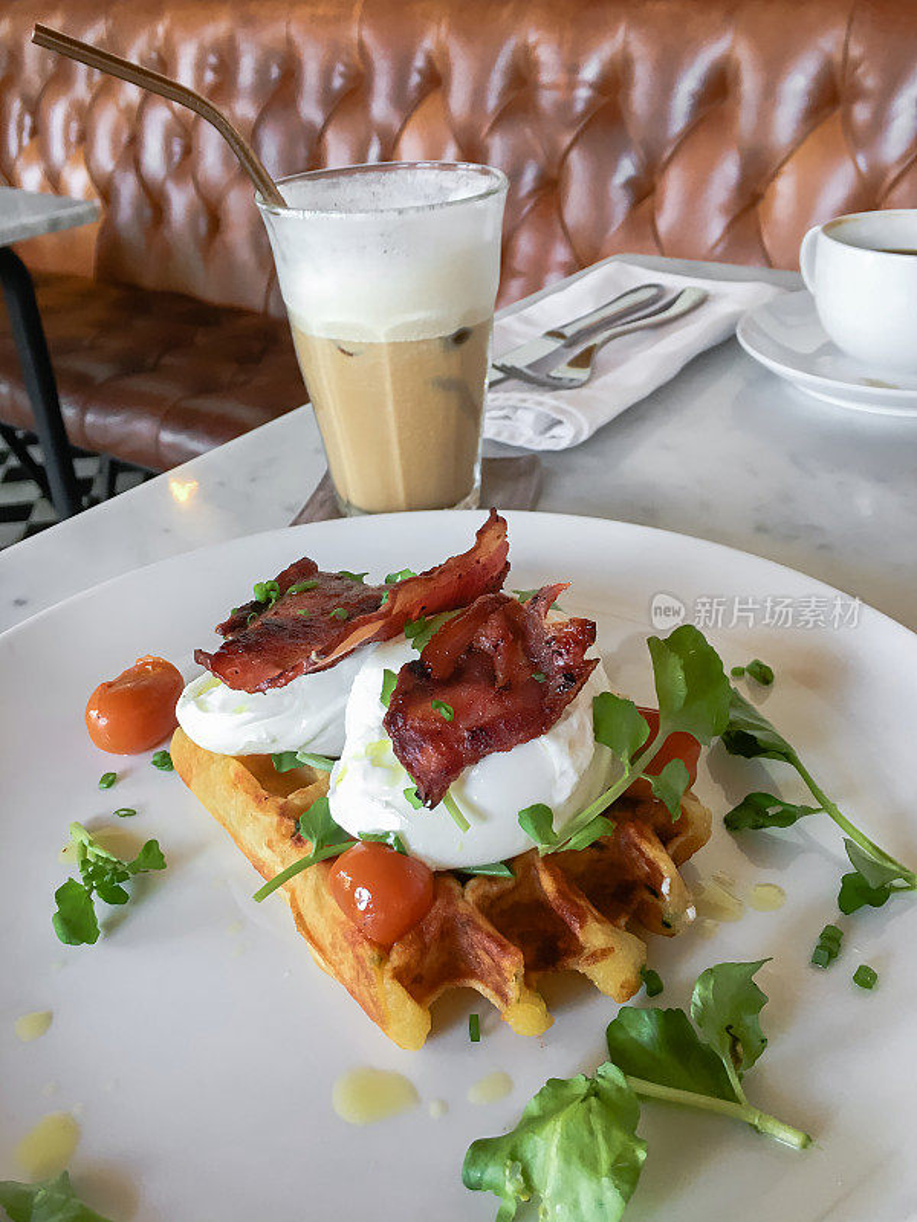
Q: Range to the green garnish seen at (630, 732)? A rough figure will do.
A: 42 cm
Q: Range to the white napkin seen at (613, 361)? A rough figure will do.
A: 69 cm
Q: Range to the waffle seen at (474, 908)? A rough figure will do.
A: 41 cm
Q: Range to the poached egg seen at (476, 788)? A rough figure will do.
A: 41 cm
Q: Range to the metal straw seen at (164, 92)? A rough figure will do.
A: 50 cm
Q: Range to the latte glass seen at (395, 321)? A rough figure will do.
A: 54 cm
